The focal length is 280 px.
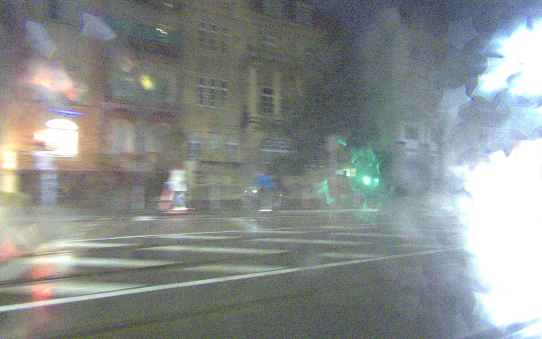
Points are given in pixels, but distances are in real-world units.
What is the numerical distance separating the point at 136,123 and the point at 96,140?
8.45ft

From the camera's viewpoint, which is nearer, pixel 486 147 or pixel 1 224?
pixel 1 224

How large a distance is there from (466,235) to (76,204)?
13.8 metres

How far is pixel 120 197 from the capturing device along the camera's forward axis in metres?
13.2

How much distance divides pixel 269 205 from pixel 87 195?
8.30m

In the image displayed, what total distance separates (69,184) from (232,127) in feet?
35.9

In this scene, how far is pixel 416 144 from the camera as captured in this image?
2991 cm

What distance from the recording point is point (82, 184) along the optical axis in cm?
1478

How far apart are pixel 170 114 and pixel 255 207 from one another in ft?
37.7

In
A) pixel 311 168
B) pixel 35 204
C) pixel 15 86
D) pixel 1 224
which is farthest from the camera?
pixel 311 168

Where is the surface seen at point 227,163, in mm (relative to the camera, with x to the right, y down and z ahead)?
(-3163, -543, 19321)

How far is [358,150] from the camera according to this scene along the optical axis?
16.9 m

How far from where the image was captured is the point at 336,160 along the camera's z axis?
2066cm

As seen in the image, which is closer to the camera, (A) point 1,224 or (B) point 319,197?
(A) point 1,224

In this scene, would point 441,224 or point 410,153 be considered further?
point 410,153

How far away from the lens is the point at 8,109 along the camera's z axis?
55.8 feet

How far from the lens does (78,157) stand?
17.4 metres

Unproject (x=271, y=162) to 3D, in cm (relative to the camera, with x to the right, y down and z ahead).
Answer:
(-10, -63, 2030)

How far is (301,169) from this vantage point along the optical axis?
2092cm

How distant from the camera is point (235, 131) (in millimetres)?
21662

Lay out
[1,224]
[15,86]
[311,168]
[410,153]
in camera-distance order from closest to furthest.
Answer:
[1,224] < [15,86] < [311,168] < [410,153]

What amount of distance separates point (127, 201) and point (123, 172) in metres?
4.72

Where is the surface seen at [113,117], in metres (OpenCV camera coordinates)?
(-10.44, -3.41, 18.22)
